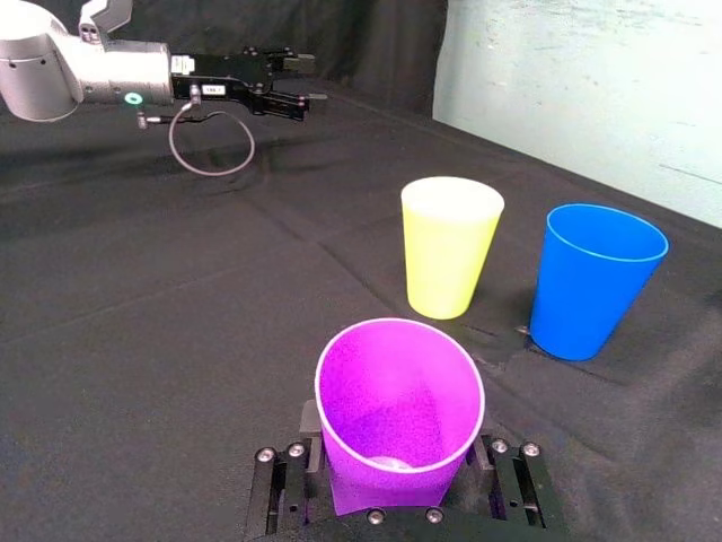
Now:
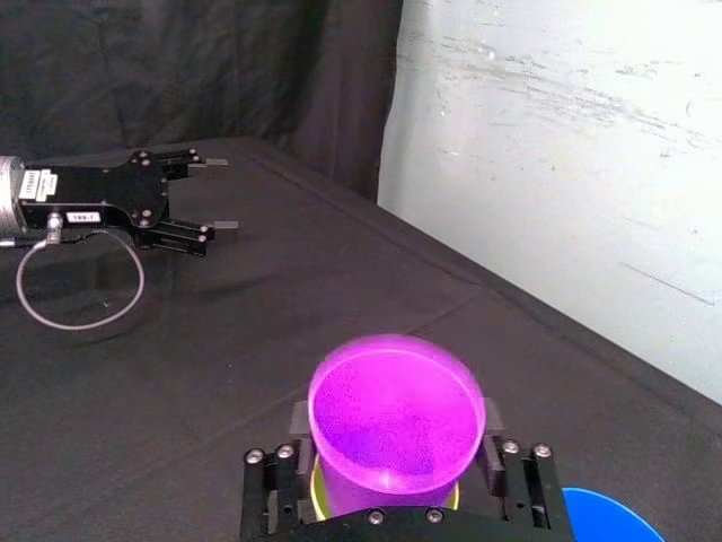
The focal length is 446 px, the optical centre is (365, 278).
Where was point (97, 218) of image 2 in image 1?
[223, 91]
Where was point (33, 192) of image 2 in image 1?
[179, 69]
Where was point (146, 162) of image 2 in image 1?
[254, 53]
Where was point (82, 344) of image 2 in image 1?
[211, 194]
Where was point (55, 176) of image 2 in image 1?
[193, 60]
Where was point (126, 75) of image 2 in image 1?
[214, 19]
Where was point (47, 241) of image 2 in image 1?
[192, 102]
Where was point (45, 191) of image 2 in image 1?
[187, 69]
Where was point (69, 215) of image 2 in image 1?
[204, 87]
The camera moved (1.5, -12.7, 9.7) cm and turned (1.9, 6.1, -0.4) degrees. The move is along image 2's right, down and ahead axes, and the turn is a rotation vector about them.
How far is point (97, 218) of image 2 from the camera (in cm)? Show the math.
Match in image 1: (223, 91)
Lens distortion: small
Without the rotation = (223, 91) rotated by (-1.9, -6.1, 0.4) degrees = (172, 100)
Disparity in y = 100 − 218 = -118 px
Pixels from centre = 100 − 278 = -178 px
Depth = (focal length × move down − pixels from centre × move ahead) ÷ disparity = (446 × (-12.7) − (-178) × 9.7) ÷ (-118) = (-5664.2 − (-1726.6)) ÷ (-118) = -3937.6 ÷ (-118) = 33.4 cm
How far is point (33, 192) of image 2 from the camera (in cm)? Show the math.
Match in image 1: (179, 69)
Lens distortion: small
Without the rotation = (179, 69) rotated by (-1.9, -6.1, 0.4) degrees = (125, 75)
Disparity in y = 75 − 192 = -117 px
Pixels from centre = 75 − 278 = -203 px
Depth = (focal length × move down − pixels from centre × move ahead) ÷ disparity = (446 × (-12.7) − (-203) × 9.7) ÷ (-117) = (-5664.2 − (-1969.1)) ÷ (-117) = -3695.1 ÷ (-117) = 31.6 cm
